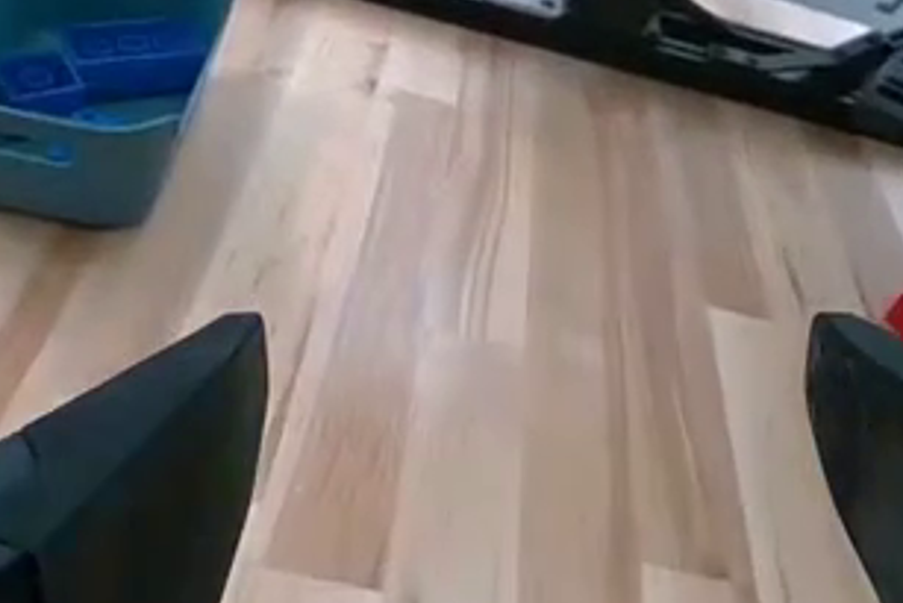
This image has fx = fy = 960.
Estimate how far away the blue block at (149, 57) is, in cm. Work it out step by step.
Physical span ≈ 6.0 cm
Endpoints: (72, 63), (208, 54)
Span in the image = √((208 − 72)² + (63 − 54)²) = 136 px
Distance = focal length × physical span ÷ span in the image = 960 × 6.0 ÷ 136 = 42.4 cm
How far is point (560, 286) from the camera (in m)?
0.432
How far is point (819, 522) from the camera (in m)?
0.366
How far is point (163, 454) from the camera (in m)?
0.076
